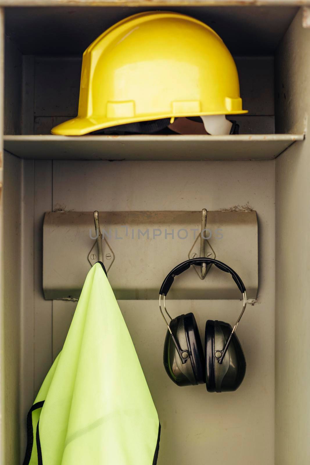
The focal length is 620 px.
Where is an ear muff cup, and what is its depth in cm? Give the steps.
Location: (210, 356)
Edge pixels: (209, 320), (210, 391)
Size in the image = sqrt((210 - 209)^2 + (391 - 320)^2) = 71 px
True size ≈ 10.7 cm
Depth = focal length * true size / size in the image = 620 * 10.7 / 71 = 93.4 cm
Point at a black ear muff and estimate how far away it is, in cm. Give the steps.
Location: (190, 345)
Edge pixels: (186, 260), (212, 392)
Size in the image = sqrt((212 - 186)^2 + (392 - 260)^2) = 135 px
True size ≈ 20.4 cm
Depth = focal length * true size / size in the image = 620 * 20.4 / 135 = 93.7 cm
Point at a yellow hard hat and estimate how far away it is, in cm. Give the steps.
Location: (155, 74)
Edge pixels: (51, 130), (233, 58)
Size in the image = sqrt((233 - 51)^2 + (130 - 58)^2) = 196 px
True size ≈ 27.7 cm
Depth = focal length * true size / size in the image = 620 * 27.7 / 196 = 87.6 cm
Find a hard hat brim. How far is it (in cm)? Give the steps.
Location: (109, 122)
Edge pixels: (52, 129), (246, 110)
Size in the image = sqrt((246 - 52)^2 + (129 - 110)^2) = 195 px
True size ≈ 27.5 cm
Depth = focal length * true size / size in the image = 620 * 27.5 / 195 = 87.4 cm
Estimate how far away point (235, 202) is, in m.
1.066
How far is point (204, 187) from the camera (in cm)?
106.7
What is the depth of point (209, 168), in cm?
106.8
